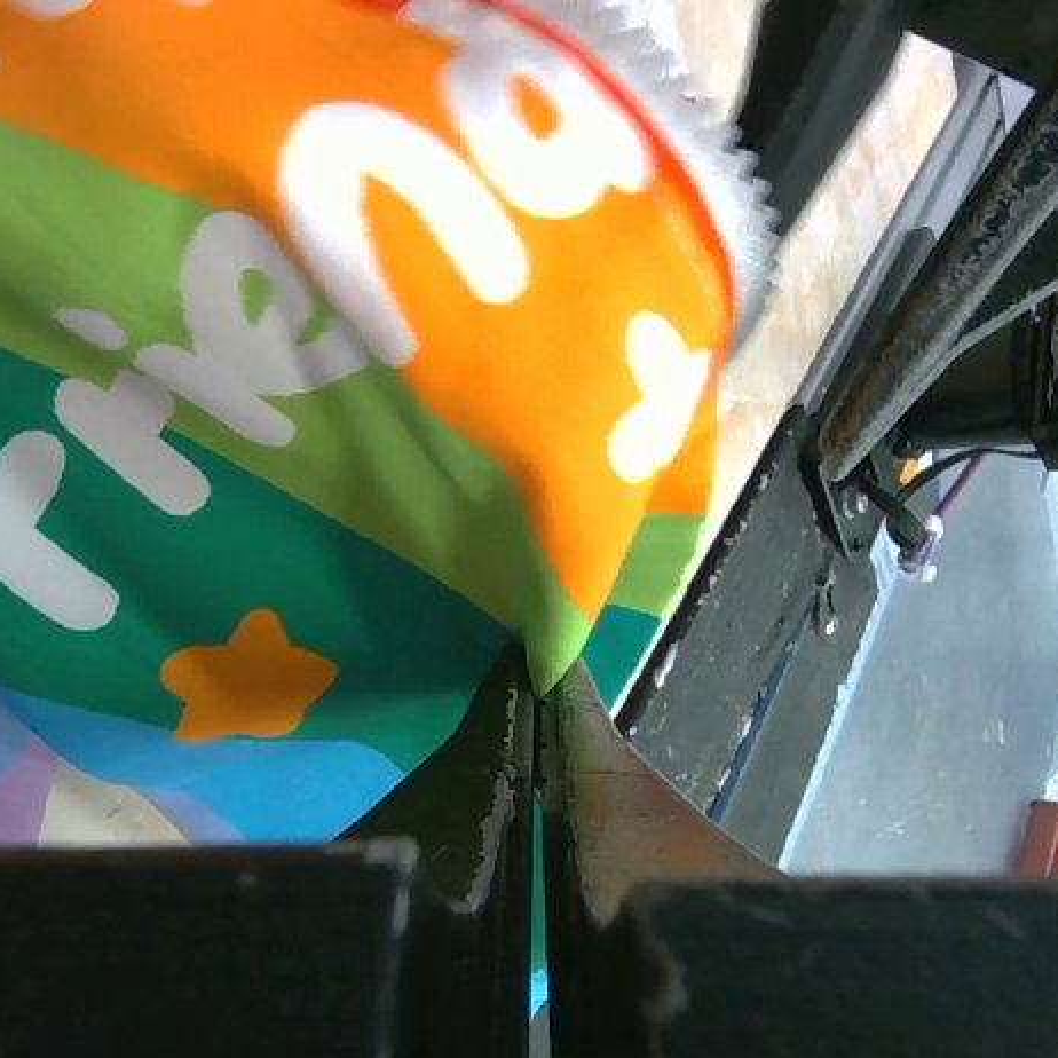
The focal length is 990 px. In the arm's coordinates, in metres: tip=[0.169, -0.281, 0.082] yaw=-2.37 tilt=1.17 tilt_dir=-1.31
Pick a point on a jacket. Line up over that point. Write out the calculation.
Jacket: pixel (127, 344)
Going straight down, the gripper lands at: (297, 663)
Gap right in the image ~ -0.067 m
Gap up in the image ~ 0.037 m
Image right, in the arm's axes = (cos(yaw), sin(yaw)) = (cos(-2.37), sin(-2.37)) = (-0.717, -0.697)
Image up, in the arm's axes = (-sin(yaw), cos(yaw)) = (0.697, -0.717)
Move = gap right * image right + gap up * image up = -0.067 * (-0.717, -0.697) + 0.037 * (0.697, -0.717) = (0.074, 0.020) m
Target = tip + move = (0.169, -0.281) + (0.074, 0.020) = (0.243, -0.261) m
Distance to move = sqrt(0.074**2 + 0.020**2) = 0.077 m
Lined up to begin with (within 0.02 m)? 0.077 >= 0.02, so no
